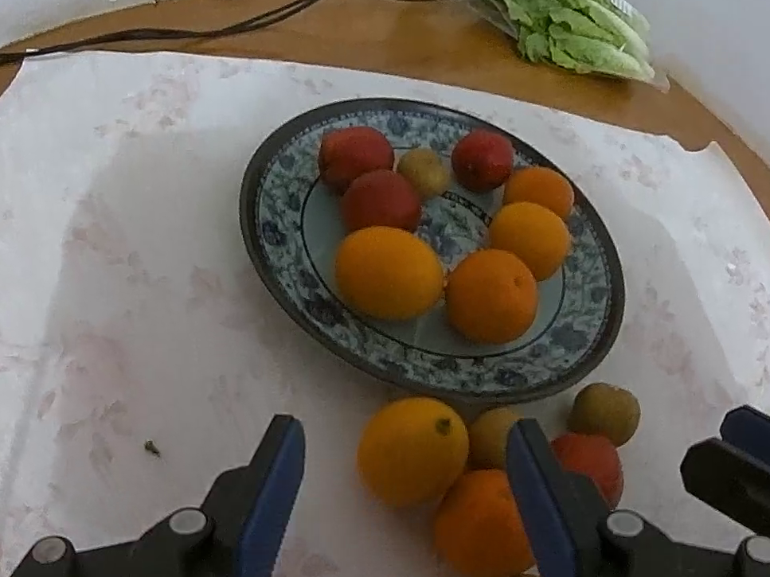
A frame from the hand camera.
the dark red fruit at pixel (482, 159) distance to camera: 224 mm
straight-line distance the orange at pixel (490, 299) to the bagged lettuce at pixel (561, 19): 374 mm
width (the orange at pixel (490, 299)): 33 mm
